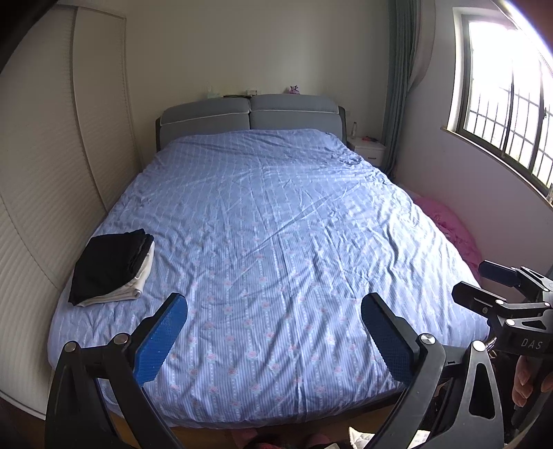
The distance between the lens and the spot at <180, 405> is 0.367 meters.
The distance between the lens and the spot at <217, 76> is 1.723 meters.
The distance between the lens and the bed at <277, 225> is 0.831 meters.
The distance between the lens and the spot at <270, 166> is 1.260 meters.
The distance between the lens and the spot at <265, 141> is 1.560 meters.
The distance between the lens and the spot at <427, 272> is 0.630 meters.
